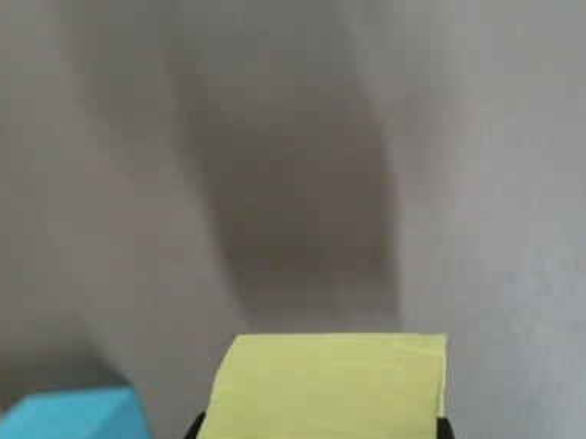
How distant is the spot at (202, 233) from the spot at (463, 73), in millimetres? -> approx 127 millimetres
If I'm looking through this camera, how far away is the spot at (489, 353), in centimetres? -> It's 24.9 centimetres away.
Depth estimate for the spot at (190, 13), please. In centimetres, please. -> 24.0 centimetres from the camera.
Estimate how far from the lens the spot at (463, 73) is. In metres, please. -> Roughly 0.223 metres.
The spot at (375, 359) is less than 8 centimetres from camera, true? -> no
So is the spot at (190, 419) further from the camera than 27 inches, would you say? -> no
